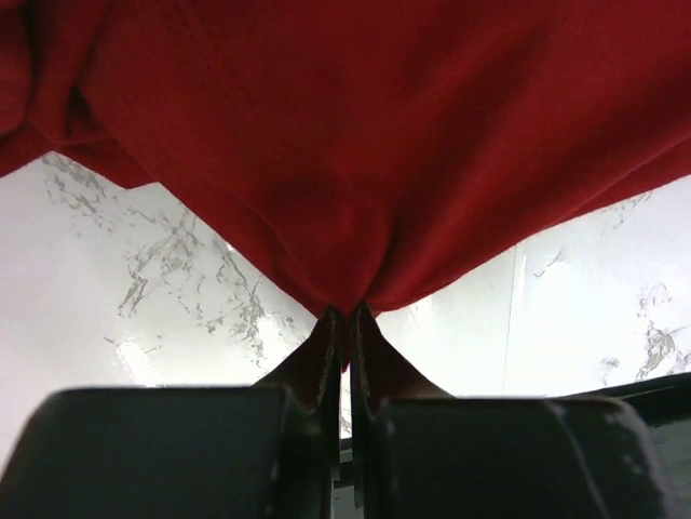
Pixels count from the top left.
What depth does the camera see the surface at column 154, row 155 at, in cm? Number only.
10.5
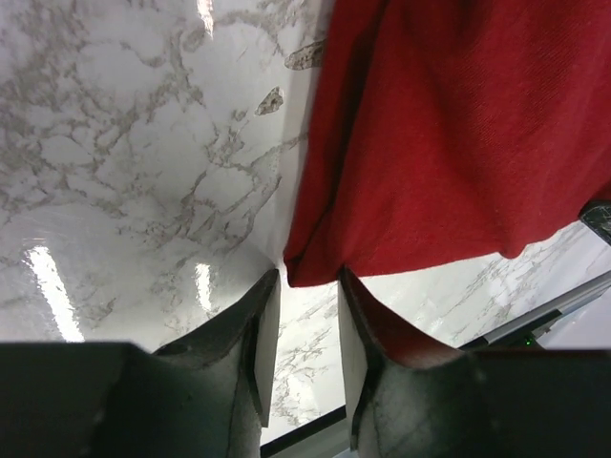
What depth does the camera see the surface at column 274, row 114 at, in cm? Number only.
10.1
